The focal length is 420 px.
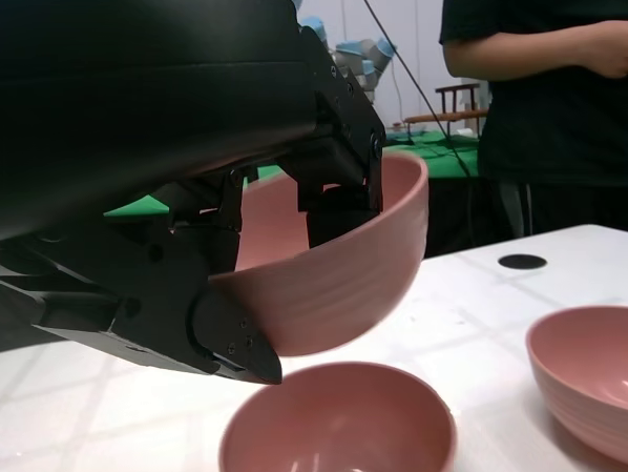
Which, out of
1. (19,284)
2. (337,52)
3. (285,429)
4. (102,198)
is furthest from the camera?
(337,52)

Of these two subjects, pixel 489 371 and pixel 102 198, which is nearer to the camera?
pixel 102 198

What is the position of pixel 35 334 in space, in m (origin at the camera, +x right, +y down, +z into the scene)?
(-0.511, 0.181, 0.767)

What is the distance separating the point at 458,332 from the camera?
0.388 meters

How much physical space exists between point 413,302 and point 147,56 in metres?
0.436

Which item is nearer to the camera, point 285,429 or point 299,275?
point 299,275

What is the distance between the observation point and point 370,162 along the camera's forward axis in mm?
135

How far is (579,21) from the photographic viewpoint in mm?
676

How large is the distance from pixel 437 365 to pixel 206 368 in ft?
0.930

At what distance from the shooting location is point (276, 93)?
8.5 cm

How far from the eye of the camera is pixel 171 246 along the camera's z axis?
0.307 ft

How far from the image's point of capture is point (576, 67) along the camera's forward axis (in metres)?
0.716

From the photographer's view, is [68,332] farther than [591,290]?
No

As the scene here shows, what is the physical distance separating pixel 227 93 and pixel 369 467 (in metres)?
0.228

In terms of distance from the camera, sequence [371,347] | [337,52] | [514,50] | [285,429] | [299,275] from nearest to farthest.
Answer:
[299,275] → [285,429] → [371,347] → [514,50] → [337,52]

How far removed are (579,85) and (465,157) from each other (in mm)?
262

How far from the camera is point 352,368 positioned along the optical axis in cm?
23.9

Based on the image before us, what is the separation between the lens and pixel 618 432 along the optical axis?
201 mm

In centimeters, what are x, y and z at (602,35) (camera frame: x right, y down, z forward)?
(45.0, -31.4, 63.6)

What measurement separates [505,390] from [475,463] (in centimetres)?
7.7

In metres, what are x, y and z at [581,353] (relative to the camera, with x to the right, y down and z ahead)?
(0.186, 0.082, 0.281)

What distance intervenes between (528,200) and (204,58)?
86.1 centimetres

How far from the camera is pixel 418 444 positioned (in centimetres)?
22.0
